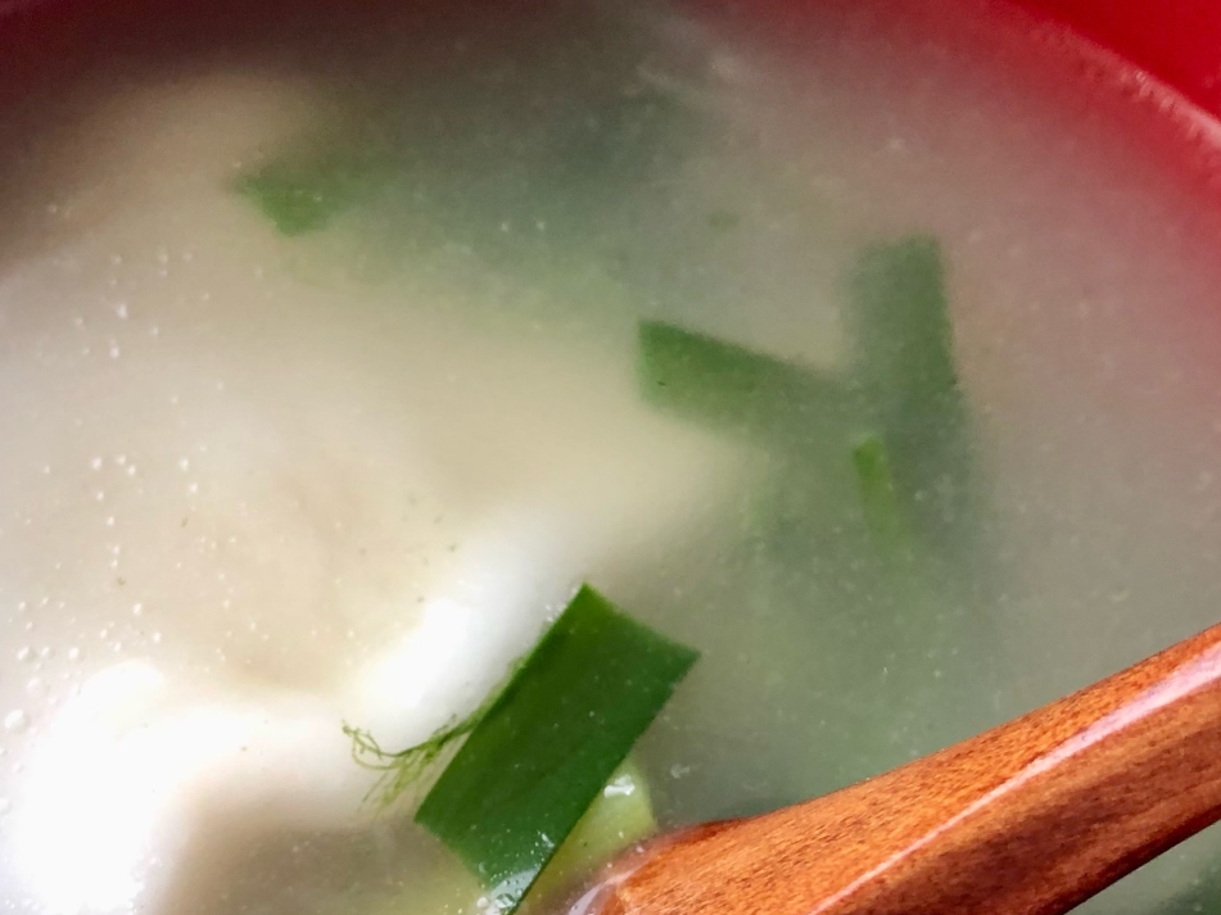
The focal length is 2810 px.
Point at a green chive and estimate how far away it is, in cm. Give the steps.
Location: (550, 742)
Edge pixels: (465, 860), (637, 621)
Size in the image = √((637 − 465)² + (860 − 621)²) = 294 px
Real size ≈ 1.3 cm
Depth = focal length × real size / size in the image = 2810 × 1.3 / 294 = 12.4 cm
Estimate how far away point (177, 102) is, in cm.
14.2
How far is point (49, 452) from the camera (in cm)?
13.2
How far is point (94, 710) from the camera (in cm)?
12.6
